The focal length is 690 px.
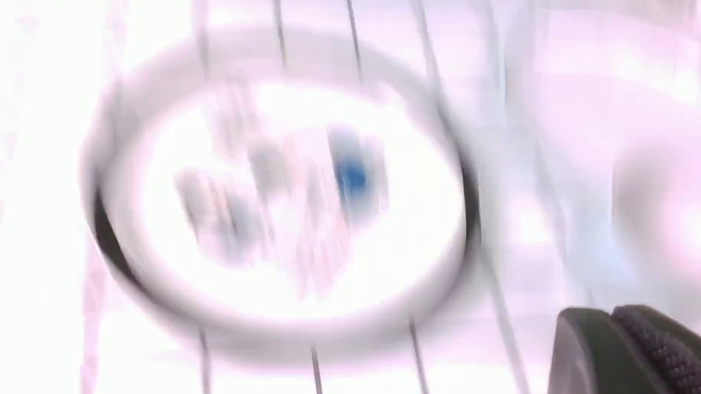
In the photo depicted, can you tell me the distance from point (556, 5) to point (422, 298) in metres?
0.220

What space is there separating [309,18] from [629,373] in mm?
320

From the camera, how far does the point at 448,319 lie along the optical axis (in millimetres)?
312

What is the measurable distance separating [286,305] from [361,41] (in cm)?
16.5

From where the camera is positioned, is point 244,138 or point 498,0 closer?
point 244,138

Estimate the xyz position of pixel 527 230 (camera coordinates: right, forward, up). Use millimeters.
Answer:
(88, 343, -16)

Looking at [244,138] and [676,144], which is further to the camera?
[676,144]

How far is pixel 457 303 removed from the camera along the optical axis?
31.7cm

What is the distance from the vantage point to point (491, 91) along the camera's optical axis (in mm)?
385

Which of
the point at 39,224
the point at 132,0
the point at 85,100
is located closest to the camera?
the point at 39,224

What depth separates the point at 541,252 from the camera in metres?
0.339

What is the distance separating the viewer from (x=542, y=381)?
1.005ft

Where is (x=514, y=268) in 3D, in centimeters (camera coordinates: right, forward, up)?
(7.8, 33.1, -3.4)

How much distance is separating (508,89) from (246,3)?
15.4 cm

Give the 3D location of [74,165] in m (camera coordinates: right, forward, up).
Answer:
(-0.125, 0.312, 0.014)

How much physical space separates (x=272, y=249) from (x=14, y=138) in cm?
12.9

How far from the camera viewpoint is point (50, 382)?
0.267 meters

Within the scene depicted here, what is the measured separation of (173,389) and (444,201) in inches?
5.93

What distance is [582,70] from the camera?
1.322ft

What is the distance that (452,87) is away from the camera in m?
0.380

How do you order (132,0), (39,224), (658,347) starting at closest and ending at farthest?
(658,347) → (39,224) → (132,0)

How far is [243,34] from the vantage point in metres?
0.361

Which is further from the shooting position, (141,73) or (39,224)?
(141,73)
